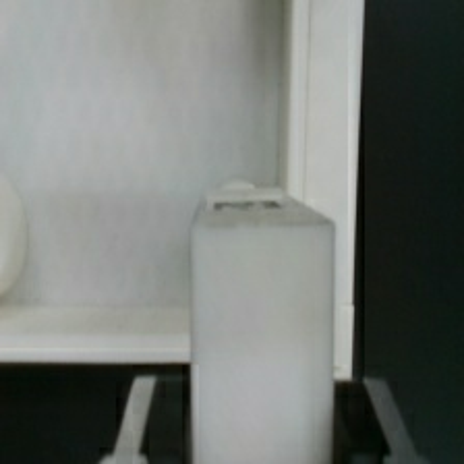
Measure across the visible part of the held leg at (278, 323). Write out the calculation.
True size ≈ 2.9 cm
Edges: (191, 323), (332, 323)
Apparent size = 332 - 191 = 141 px
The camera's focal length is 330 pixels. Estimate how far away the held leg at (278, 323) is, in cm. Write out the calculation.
Distance = focal length × true size / apparent size = 330 × 2.9 / 141 = 6.8 cm
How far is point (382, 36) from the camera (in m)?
0.152
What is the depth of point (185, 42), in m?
0.151
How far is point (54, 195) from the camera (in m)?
0.157
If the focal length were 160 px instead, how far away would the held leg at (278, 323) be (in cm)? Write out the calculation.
Distance = focal length × true size / apparent size = 160 × 2.9 / 141 = 3.3 cm
